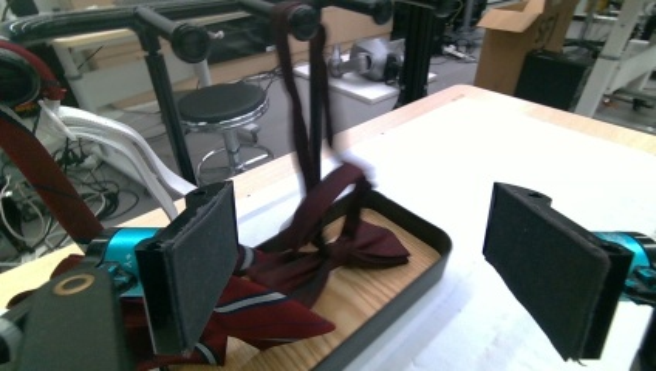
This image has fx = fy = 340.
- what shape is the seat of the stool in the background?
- The stool's seat is round.
- Is the point at x=483, y=280 further back in the scene than the point at x=542, y=201?
- yes
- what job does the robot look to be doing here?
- Handling neckties at a rack and tray
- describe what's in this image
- A gripper's two black-padded fingers are open over a light wooden table, with dark red neckties lying in a black-rimmed tray and hanging from a black rack, and a round stool and lab clutter behind.
